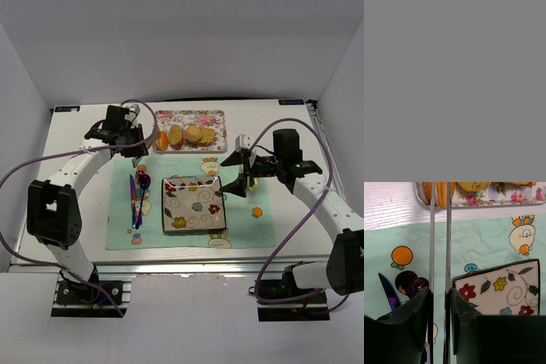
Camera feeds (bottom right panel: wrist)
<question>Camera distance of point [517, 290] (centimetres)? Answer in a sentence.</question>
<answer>Seen from the camera, point [517, 290] lies at a depth of 35.0 centimetres.</answer>
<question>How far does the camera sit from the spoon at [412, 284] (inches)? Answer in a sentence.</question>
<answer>The spoon at [412, 284] is at a depth of 9.6 inches.</answer>
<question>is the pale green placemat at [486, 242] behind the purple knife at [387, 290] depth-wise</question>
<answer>yes</answer>
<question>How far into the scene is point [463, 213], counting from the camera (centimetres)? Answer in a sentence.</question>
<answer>From the lens, point [463, 213] is about 27.5 centimetres away.</answer>
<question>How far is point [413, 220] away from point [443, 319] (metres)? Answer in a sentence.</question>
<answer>The distance from point [413, 220] to point [443, 319] is 0.197 metres.</answer>
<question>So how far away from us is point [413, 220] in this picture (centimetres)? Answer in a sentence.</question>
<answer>From the viewpoint of this photo, point [413, 220] is 24.5 centimetres away.</answer>
